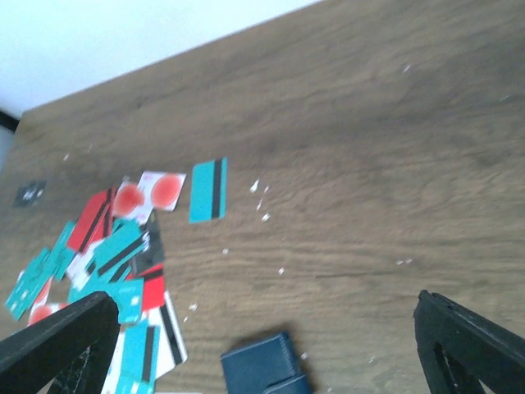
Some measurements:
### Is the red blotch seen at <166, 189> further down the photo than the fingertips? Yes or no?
No.

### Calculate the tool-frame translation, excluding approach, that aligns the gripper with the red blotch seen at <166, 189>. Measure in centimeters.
Move 14.2 cm left and 11.4 cm down.

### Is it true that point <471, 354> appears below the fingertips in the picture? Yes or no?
Yes.

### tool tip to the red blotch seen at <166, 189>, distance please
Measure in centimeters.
39.5 cm in a straight line.

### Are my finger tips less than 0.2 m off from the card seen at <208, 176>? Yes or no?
no

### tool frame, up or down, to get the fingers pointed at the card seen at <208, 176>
You'd move down.

